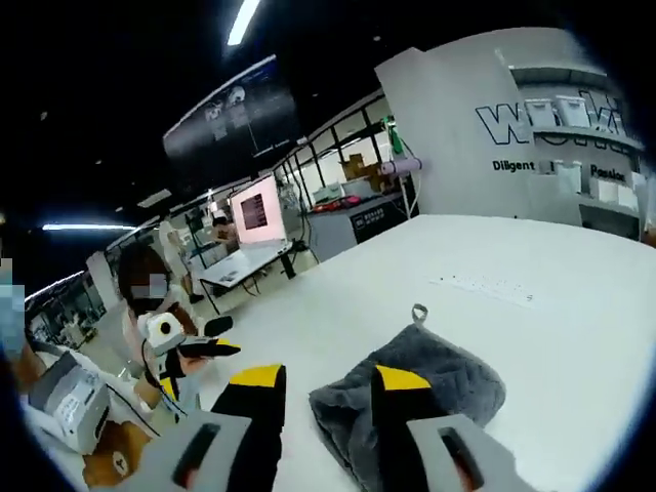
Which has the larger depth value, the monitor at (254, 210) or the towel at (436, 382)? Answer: monitor
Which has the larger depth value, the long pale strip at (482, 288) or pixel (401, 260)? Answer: pixel (401, 260)
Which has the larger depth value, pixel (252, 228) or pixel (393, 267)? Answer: pixel (252, 228)
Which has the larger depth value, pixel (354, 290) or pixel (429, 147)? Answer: pixel (429, 147)
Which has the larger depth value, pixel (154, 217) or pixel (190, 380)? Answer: pixel (154, 217)
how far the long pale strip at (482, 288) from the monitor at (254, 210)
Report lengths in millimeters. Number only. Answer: 743
